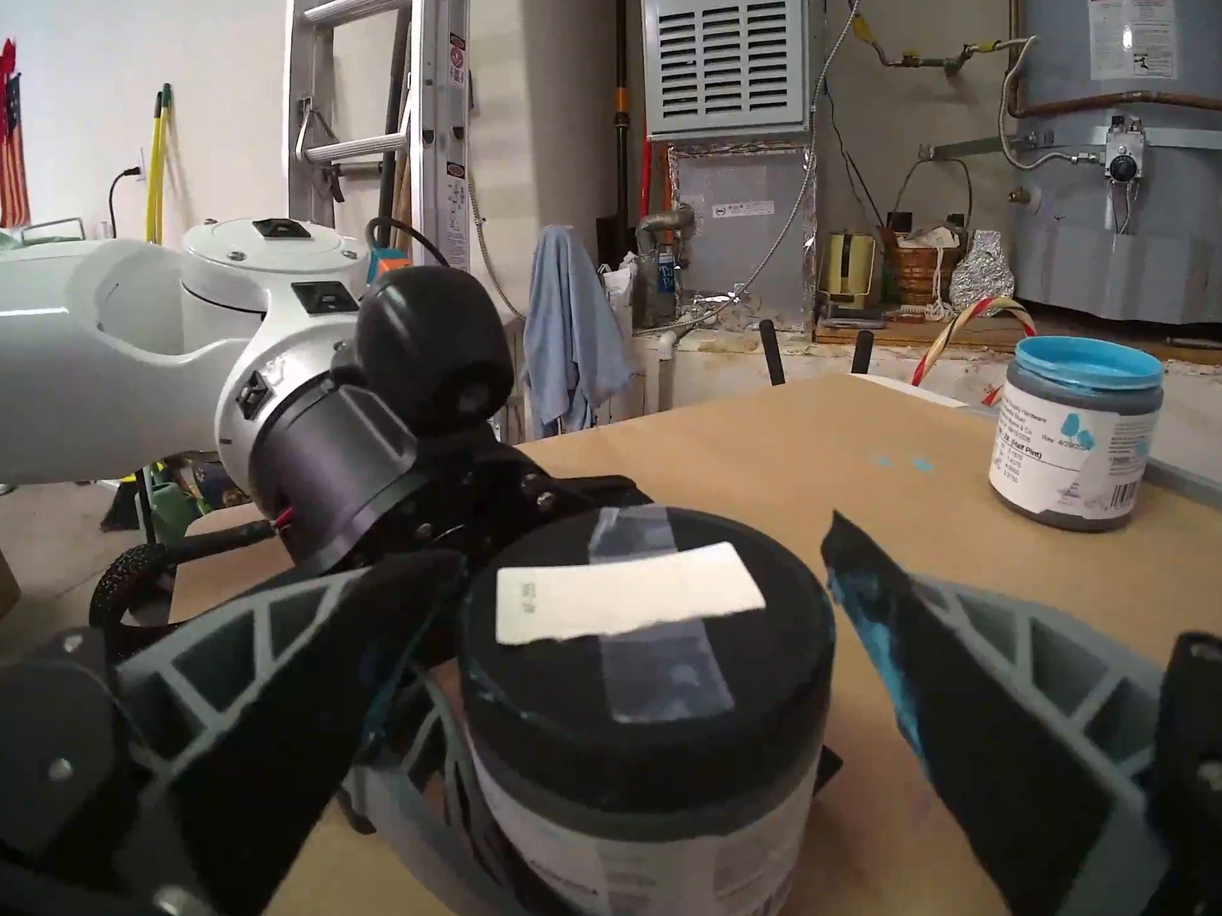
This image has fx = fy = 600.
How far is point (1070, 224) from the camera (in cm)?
125.1
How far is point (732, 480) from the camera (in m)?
0.329
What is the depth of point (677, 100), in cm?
127.7
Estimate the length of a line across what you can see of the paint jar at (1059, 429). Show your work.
Real size: about 7.0 cm
Endpoints: (998, 416), (1149, 449)
Size in pixels = sqrt((1149 - 998)^2 + (449 - 416)^2) = 155 px
